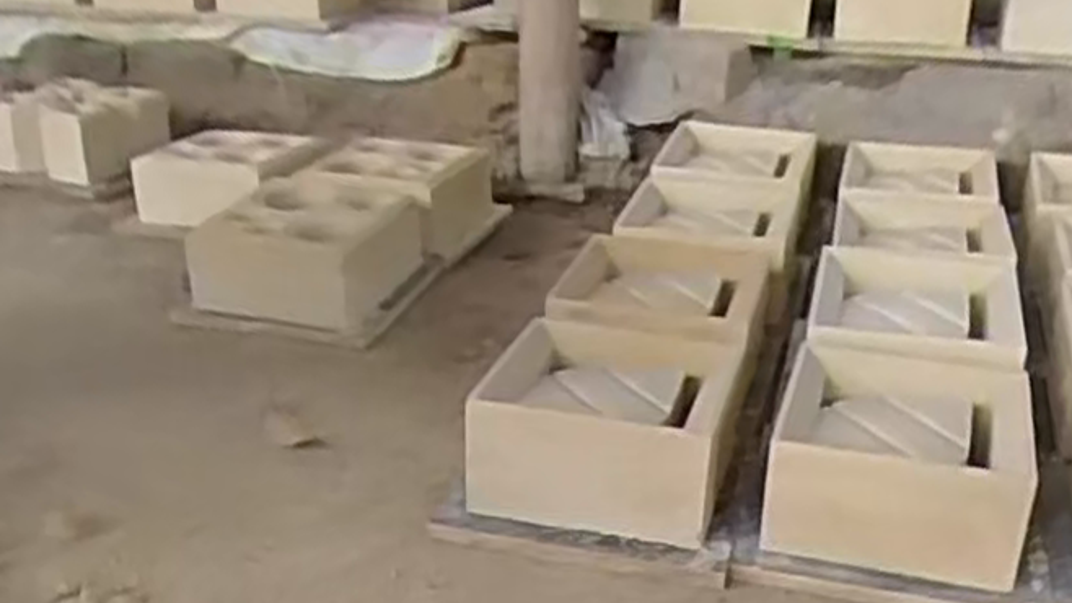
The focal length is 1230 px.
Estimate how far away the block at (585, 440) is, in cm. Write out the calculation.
Edges: (463, 408), (729, 450)
Actual size ≈ 23.7 cm
Size in the image = √((729 - 463)² + (450 - 408)²) = 269 px
Depth = focal length × actual size / size in the image = 1230 × 23.7 / 269 = 108.4 cm
